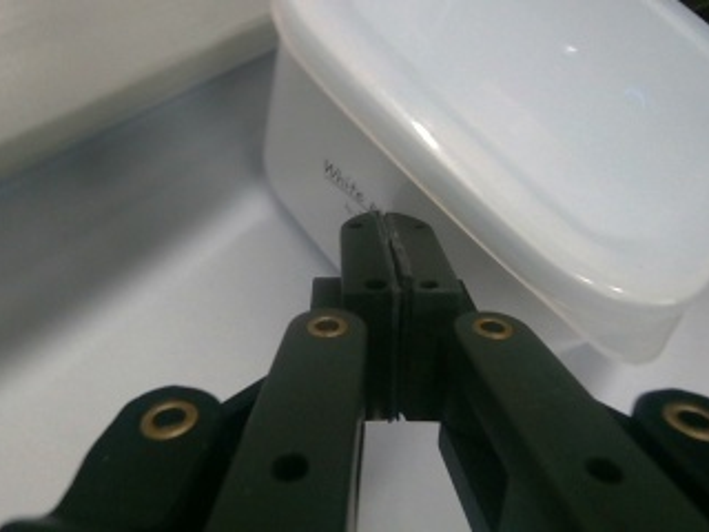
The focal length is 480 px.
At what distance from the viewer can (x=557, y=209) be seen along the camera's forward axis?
0.095 metres

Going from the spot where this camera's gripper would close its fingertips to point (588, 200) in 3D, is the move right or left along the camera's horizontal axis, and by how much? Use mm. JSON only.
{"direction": "right", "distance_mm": 40}

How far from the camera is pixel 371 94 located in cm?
9.8

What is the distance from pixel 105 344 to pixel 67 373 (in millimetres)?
10

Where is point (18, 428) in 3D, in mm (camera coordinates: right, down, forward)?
(-73, 36, 103)

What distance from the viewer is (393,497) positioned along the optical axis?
0.389ft

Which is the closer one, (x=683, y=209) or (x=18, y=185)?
(x=683, y=209)

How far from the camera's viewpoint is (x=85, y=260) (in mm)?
126

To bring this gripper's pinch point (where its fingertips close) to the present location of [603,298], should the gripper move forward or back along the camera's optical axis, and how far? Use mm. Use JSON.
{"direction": "back", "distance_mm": 24}

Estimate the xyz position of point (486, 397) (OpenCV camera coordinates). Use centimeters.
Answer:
(1.7, 1.7, 6.4)

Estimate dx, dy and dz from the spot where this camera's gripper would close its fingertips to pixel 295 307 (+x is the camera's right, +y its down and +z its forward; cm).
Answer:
(-2.6, 1.0, 2.5)

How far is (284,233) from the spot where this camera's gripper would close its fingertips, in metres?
0.046

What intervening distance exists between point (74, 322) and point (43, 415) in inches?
0.89

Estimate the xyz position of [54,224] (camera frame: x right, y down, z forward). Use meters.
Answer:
(-0.081, -0.011, 0.128)

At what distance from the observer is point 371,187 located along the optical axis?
120 millimetres

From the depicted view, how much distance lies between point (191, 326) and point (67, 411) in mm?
33

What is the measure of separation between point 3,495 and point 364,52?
4.64 inches

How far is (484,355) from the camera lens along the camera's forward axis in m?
0.069

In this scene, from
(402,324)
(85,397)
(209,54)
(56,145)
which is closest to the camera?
(402,324)

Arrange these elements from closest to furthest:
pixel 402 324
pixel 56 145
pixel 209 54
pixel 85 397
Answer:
pixel 402 324 → pixel 85 397 → pixel 56 145 → pixel 209 54

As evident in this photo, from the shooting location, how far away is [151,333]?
0.399 feet

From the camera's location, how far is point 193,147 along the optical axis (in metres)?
0.153

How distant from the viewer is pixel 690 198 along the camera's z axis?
10.4 cm

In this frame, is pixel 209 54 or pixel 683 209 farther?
pixel 209 54

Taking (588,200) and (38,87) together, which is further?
(38,87)

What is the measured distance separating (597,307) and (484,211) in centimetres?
2.7

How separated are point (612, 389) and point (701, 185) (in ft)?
0.243
